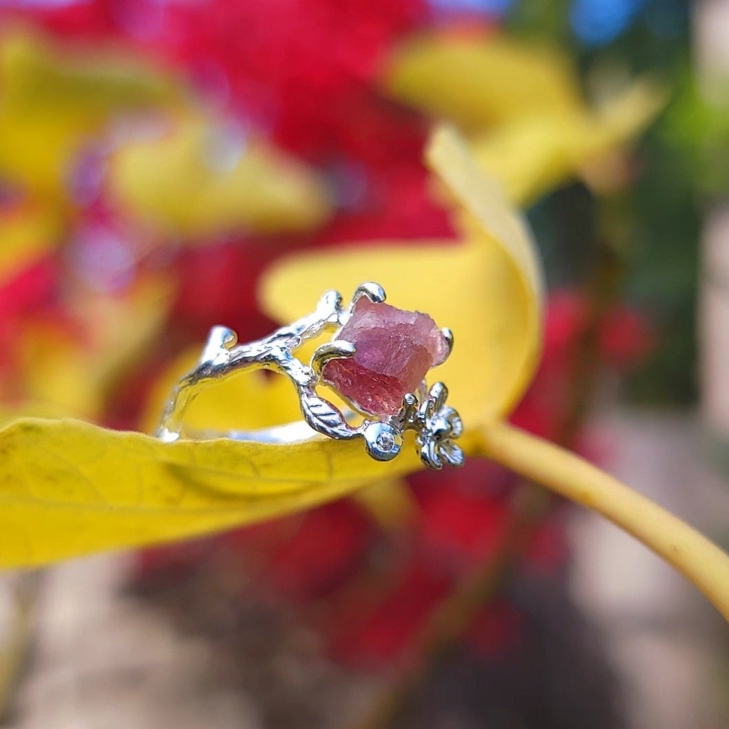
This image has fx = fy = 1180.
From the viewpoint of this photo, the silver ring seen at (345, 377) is 8.7 centimeters away.
